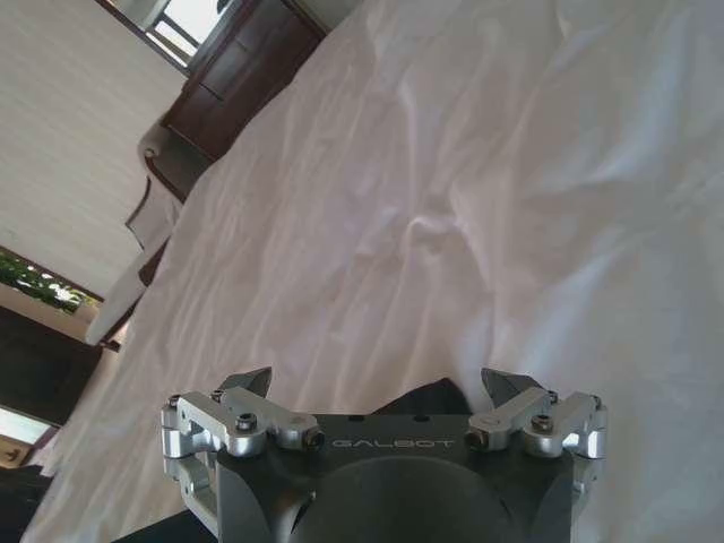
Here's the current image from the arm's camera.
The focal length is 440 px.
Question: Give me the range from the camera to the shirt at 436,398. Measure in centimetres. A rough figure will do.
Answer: ~28 cm.

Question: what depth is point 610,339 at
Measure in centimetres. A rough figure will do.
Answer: ~22 cm.

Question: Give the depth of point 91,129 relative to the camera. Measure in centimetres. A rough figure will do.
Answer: ~338 cm.

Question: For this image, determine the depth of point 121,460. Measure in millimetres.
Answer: ~648 mm.

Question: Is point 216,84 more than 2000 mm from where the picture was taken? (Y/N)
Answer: Y.

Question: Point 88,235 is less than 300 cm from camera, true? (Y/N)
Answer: N.

